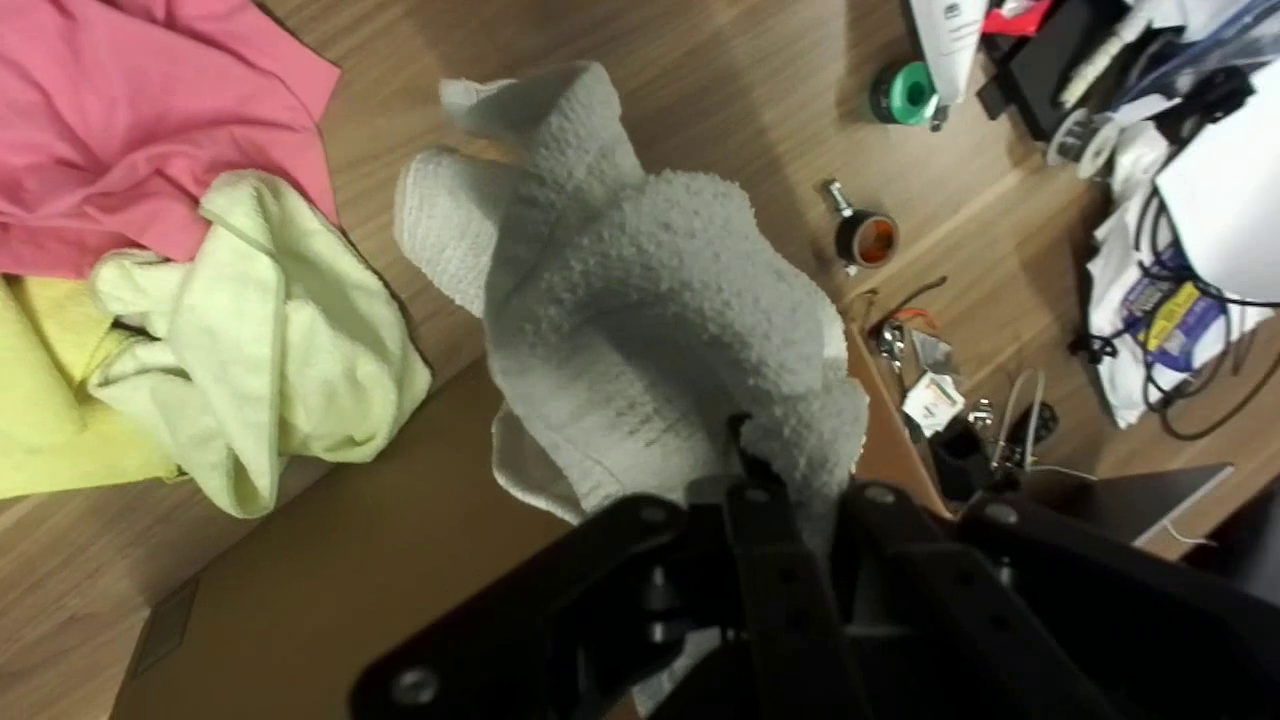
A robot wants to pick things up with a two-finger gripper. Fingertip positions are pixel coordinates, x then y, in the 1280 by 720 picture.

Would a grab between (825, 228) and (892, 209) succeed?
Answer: Yes

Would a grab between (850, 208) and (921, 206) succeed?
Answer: No

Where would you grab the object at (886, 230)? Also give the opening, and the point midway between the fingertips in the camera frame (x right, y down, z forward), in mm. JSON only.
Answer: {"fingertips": [[859, 193], [867, 273]], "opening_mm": 73, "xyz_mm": [193, -114, 641]}

